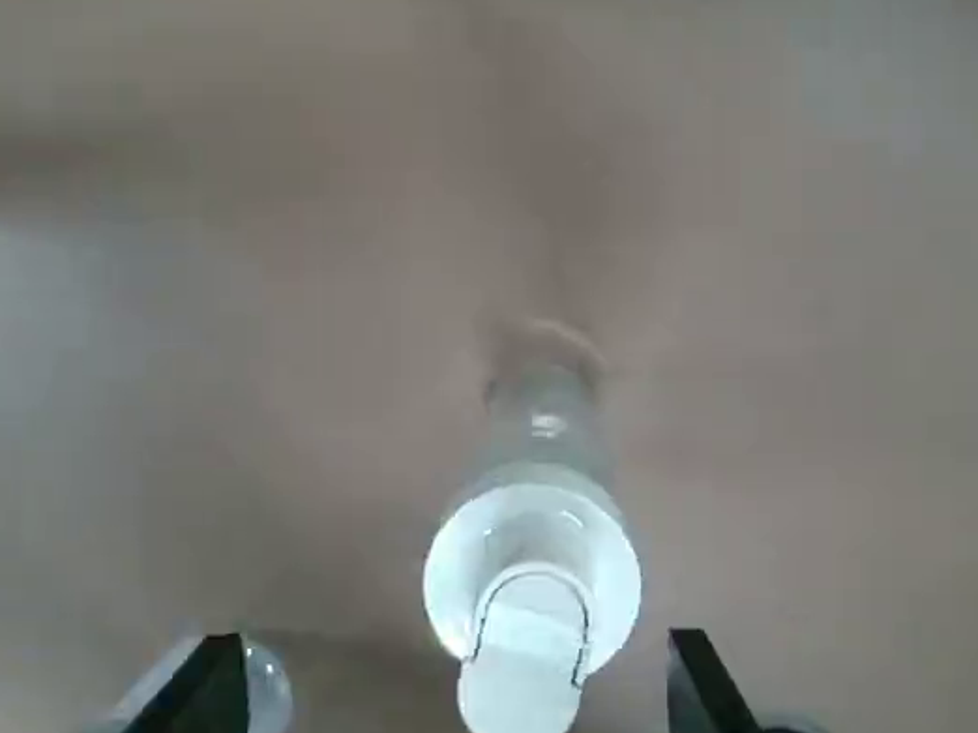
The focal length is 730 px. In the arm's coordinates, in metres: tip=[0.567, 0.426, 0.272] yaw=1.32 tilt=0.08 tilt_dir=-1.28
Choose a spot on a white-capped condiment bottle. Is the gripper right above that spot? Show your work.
White-capped condiment bottle: at (533, 576)
Where the gripper would land: (473, 601)
Gap right in the picture ≈ 0.014 m
Gap up in the picture ≈ 0.007 m
Picture right, in the arm's axes = (cos(yaw), sin(yaw)) = (cos(1.32), sin(1.32)) = (0.248, 0.969)
Picture up, in the arm's axes = (-sin(yaw), cos(yaw)) = (-0.969, 0.248)
Move = gap right · picture right + gap up · picture up = 0.014 · (0.248, 0.969) + 0.007 · (-0.969, 0.248) = (-0.003, 0.015) m
Goal = tip + move = (0.567, 0.426) + (-0.003, 0.015) = (0.564, 0.441) m
Distance to move = √((-0.003)² + 0.015²) = 0.015 m
Lined up (within 0.02 m)? 0.015 < 0.02, so yes
